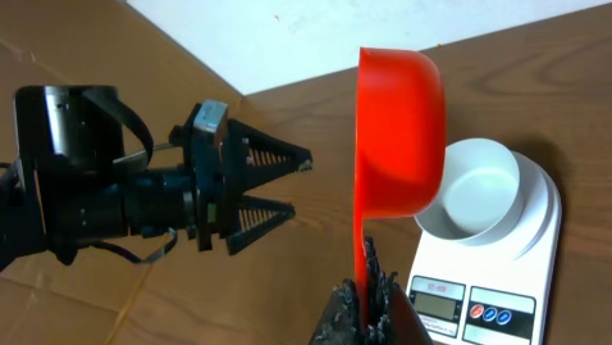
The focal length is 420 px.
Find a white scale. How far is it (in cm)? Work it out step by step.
Location: (478, 285)
Edge pixels: (419, 245), (552, 265)
Apparent span = √((552 - 419)² + (265 - 245)²) = 134 px
Actual span ≈ 14.9 cm
Depth = focal length · actual span / apparent span = 420 · 14.9 / 134 = 46.7 cm
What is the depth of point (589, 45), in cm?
52.3
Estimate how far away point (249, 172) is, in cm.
33.9
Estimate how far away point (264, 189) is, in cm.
83.1
